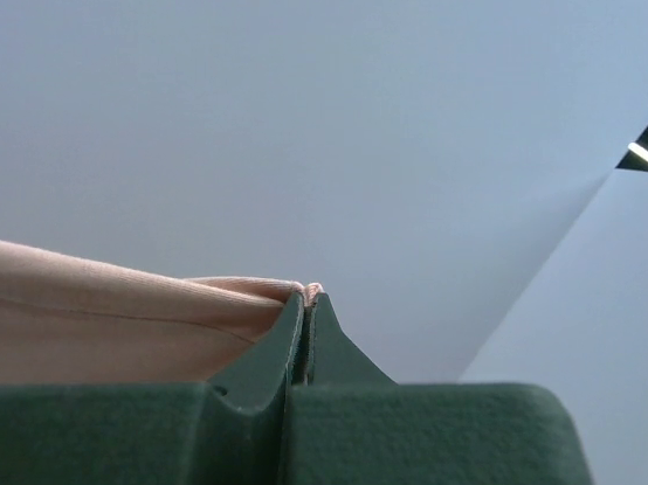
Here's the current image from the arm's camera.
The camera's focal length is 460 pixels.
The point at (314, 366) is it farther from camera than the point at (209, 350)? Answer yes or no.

no

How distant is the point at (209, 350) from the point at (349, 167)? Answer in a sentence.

Measured in 3D, the distance from the point at (349, 167) to the point at (209, 350) is 21.2 inches.

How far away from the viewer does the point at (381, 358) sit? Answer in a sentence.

As far as I can tell, the point at (381, 358) is 29.2 inches from the camera.

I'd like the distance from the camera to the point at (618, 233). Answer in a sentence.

Looking through the camera, the point at (618, 233) is about 24.8 inches away.

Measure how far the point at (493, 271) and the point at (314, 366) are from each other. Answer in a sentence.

The segment joining the point at (493, 271) and the point at (314, 366) has a length of 27.2 inches.

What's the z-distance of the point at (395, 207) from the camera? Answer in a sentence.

From where the picture was taken, the point at (395, 207) is about 27.0 inches away.

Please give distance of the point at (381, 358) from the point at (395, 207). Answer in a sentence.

Taking depth into account, the point at (381, 358) and the point at (395, 207) are 9.7 inches apart.

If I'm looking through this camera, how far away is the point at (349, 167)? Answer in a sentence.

The camera sees the point at (349, 167) at a depth of 26.1 inches.

